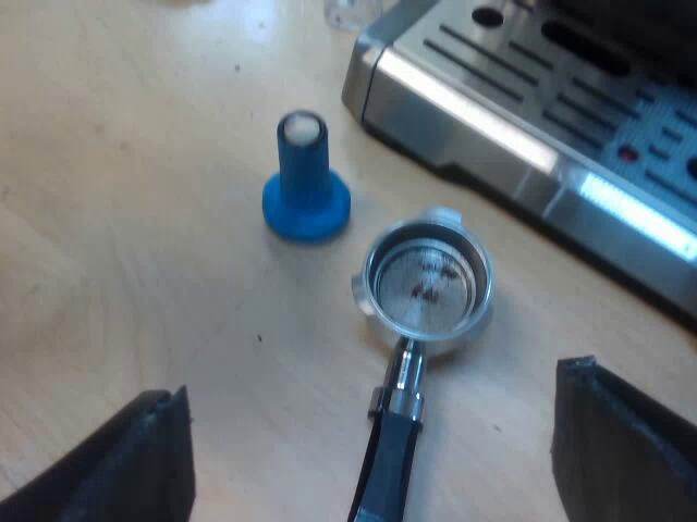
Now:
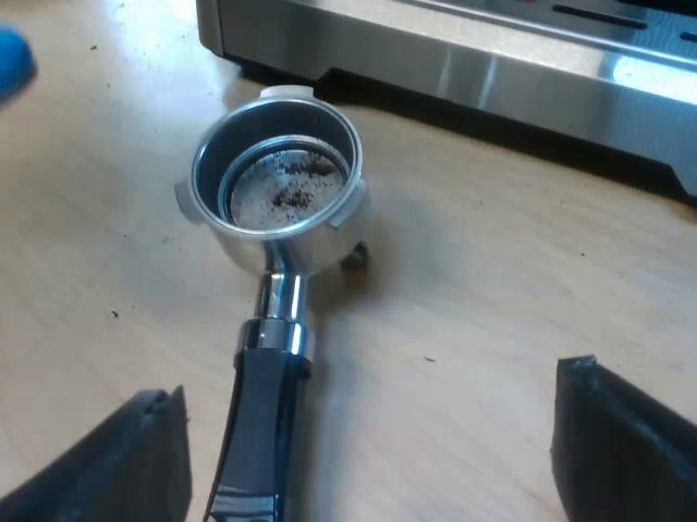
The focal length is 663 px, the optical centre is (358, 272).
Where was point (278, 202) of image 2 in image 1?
[415, 294]
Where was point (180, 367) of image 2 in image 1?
[309, 393]
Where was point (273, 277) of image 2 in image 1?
[404, 356]
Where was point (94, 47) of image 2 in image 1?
[237, 66]
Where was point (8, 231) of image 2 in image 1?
[167, 242]
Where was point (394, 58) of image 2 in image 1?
[510, 177]
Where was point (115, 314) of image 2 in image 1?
[260, 338]
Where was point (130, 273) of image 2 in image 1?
[269, 303]
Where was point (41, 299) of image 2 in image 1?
[198, 312]
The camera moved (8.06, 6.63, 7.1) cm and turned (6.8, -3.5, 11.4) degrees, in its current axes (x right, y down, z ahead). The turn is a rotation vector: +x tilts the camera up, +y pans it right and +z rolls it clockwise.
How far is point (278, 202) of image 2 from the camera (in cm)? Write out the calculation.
Match in image 1: (415, 294)
Lens distortion: small
With the camera's turn undone = (415, 294) rotated by (-6.8, 3.5, -11.4) degrees = (468, 357)
Disparity in x = 468 − 278 = 190 px
Pixels from centre = 468 − 358 = 110 px
Depth = (focal length × move right − pixels from centre × move ahead) ÷ disparity = (663 × 8.06 − 110 × 7.1) ÷ 190 = (5343.78 − 781) ÷ 190 = 4562.78 ÷ 190 = 24.0 cm
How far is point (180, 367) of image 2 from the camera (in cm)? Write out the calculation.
Match in image 1: (309, 393)
Lens distortion: small
With the camera's turn undone = (309, 393) rotated by (-6.8, 3.5, -11.4) degrees = (382, 479)
Disparity in x = 382 − 180 = 202 px
Pixels from centre = 382 − 358 = 24 px
Depth = (focal length × move right − pixels from centre × move ahead) ÷ disparity = (663 × 8.06 − 24 × 7.1) ÷ 202 = (5343.78 − 170.4) ÷ 202 = 5173.38 ÷ 202 = 25.6 cm
